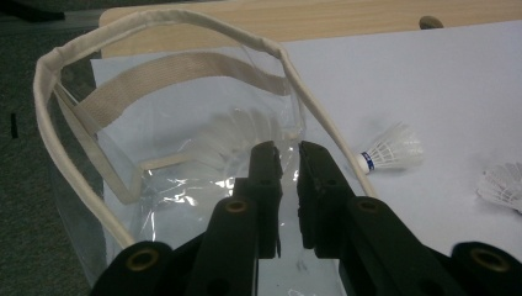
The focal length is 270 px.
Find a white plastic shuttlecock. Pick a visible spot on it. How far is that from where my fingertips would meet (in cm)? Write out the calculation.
Where the fingertips would meet: at (284, 165), depth ≈ 11.4 cm
White plastic shuttlecock: at (499, 190), depth ≈ 37.2 cm
Forward = object depth - fingertip depth = 37.2 - 11.4 = 25.8 cm
Right of the fingertips ≈ 32.4 cm
Down from the fingertips ≈ 5.2 cm
Total distance = √(forward² + right² + down²) = √(25.8² + 32.4² + 5.2²) = 41.7 cm
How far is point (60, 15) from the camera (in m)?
1.147
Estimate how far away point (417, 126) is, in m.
0.386
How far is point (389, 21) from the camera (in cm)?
46.2
